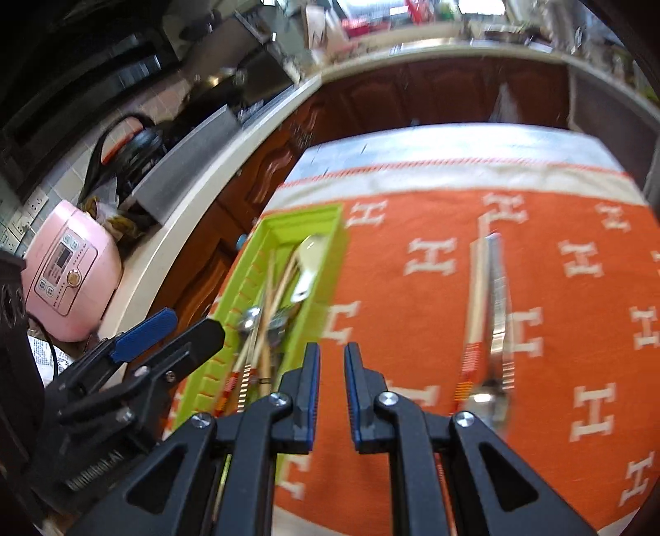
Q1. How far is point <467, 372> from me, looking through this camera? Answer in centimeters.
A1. approx. 17 centimeters

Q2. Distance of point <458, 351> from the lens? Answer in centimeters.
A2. approx. 18 centimeters

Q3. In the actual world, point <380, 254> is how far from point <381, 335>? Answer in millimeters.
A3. approx. 94 millimeters

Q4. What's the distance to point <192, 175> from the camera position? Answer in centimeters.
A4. approx. 43 centimeters

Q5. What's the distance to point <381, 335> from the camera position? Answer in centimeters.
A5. approx. 22 centimeters

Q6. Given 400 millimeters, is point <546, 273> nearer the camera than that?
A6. yes

